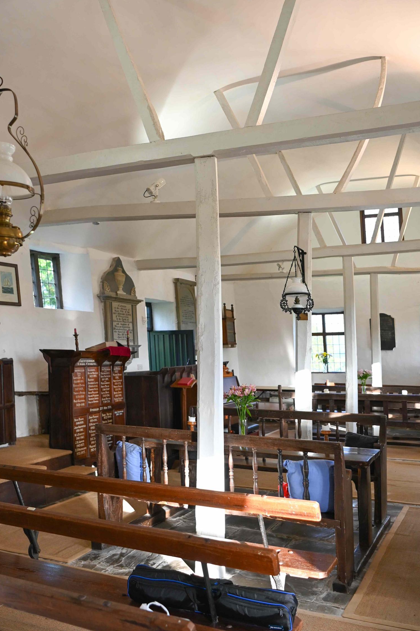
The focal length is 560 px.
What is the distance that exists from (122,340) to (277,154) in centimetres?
391

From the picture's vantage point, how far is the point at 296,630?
2.10m

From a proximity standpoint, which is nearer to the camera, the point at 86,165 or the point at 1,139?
the point at 86,165

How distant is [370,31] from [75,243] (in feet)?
16.8

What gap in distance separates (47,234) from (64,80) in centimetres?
299

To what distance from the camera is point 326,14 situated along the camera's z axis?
4.74 m

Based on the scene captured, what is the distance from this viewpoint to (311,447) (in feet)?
12.0

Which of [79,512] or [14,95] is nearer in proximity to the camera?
[14,95]

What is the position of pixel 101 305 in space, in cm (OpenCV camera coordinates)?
(-176, -17, 897)

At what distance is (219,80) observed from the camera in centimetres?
615

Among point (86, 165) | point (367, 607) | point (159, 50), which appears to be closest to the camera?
point (367, 607)

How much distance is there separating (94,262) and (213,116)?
3.08 m

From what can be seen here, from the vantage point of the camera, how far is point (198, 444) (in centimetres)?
380

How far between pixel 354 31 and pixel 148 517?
465 cm

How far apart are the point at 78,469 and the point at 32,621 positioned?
129 inches

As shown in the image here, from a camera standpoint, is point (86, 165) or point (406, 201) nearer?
point (86, 165)

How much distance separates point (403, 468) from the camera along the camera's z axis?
738 cm

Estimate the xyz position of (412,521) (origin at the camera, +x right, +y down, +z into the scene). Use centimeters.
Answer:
(178, 182, 506)

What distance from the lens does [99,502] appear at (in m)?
4.36

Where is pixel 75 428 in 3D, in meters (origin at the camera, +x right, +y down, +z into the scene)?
(-1.60, 1.34, 6.60)

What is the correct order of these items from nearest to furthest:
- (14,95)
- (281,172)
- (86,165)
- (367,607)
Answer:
(14,95) < (367,607) < (86,165) < (281,172)

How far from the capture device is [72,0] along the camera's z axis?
4.31 m

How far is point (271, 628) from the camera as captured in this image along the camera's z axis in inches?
81.2
